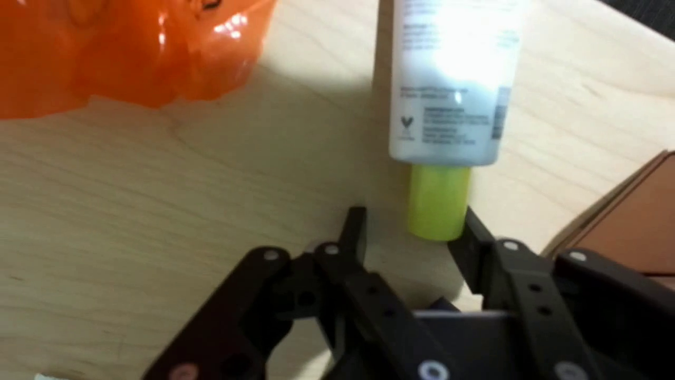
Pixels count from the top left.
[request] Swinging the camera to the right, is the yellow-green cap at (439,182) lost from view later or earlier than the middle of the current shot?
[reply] later
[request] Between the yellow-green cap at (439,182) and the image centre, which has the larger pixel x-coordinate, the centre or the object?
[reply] the object
